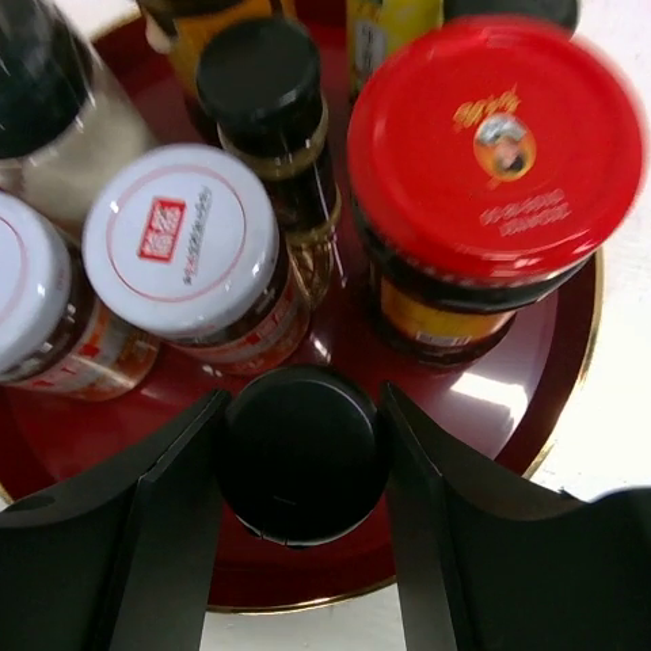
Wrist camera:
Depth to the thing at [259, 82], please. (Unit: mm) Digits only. 163
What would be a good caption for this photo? A gripper reaches for a black-capped item on a red tray of jars and bottles.
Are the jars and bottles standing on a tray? Yes, they are standing on a dark red tray with a gold rim.
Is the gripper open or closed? The gripper is partly open, with its fingers on either side of a round black cap.
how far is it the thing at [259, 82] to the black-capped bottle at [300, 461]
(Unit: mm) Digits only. 117
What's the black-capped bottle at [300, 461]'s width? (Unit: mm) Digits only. 37
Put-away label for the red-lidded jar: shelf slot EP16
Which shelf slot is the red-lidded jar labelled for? Shelf slot EP16
